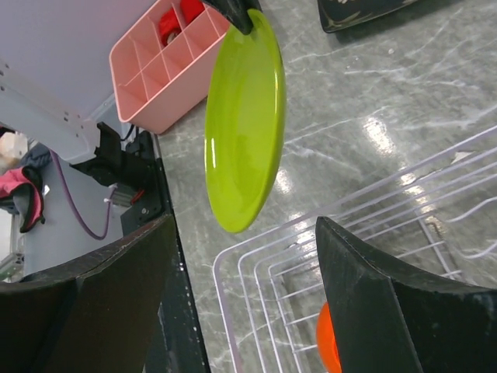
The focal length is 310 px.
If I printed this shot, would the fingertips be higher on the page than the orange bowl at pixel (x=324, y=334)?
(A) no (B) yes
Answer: B
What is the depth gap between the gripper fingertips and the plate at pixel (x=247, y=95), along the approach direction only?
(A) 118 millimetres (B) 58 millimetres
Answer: A
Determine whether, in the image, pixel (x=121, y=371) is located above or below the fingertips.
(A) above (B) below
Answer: B
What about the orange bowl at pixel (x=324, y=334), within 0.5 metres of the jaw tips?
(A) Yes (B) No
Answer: A
